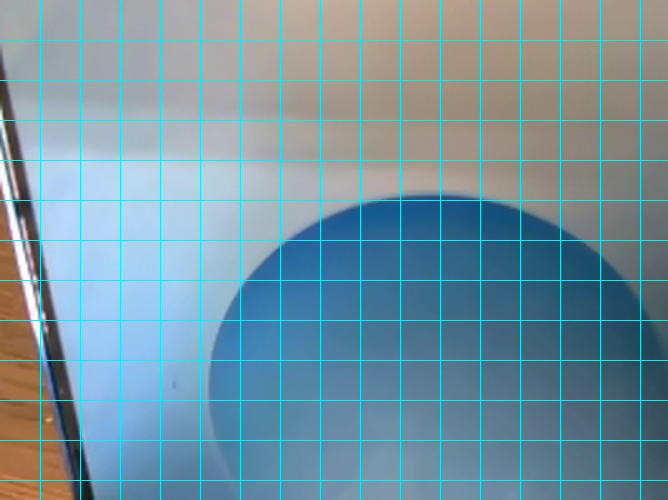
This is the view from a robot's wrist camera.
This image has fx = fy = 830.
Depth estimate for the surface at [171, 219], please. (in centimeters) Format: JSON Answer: {"estimate_cm": 7.5}
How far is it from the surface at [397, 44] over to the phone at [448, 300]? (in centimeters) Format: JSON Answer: {"estimate_cm": 2.2}
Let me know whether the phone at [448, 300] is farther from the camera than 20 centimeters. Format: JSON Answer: {"estimate": false}
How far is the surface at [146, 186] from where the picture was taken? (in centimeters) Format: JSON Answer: {"estimate_cm": 7.4}
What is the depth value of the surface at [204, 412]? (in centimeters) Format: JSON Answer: {"estimate_cm": 8.1}
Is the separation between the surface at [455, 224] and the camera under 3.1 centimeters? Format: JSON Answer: {"estimate": false}
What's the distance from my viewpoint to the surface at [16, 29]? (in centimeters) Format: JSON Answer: {"estimate_cm": 7.2}
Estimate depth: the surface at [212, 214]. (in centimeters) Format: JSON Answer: {"estimate_cm": 7.4}
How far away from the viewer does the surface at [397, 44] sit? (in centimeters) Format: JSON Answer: {"estimate_cm": 6.6}
